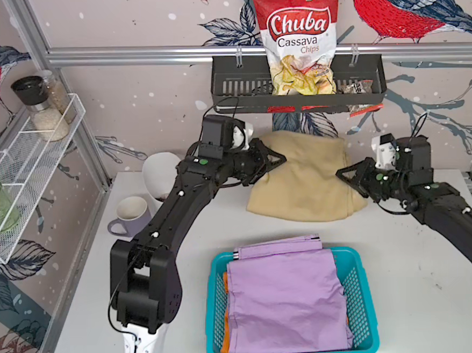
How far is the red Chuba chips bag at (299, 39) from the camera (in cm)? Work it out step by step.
Endpoints: (263, 39), (335, 39)
Real size ≈ 15.5 cm
Size in pixels = 335 - 263 = 72 px
Focal length ≈ 390 px
Depth = focal length * real size / size in pixels = 390 * 15.5 / 72 = 84.0 cm
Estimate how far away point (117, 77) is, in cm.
102.9
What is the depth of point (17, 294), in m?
0.878
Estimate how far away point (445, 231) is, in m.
0.646
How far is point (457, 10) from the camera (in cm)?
90.9
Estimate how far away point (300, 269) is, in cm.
89.1
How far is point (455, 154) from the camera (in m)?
1.235
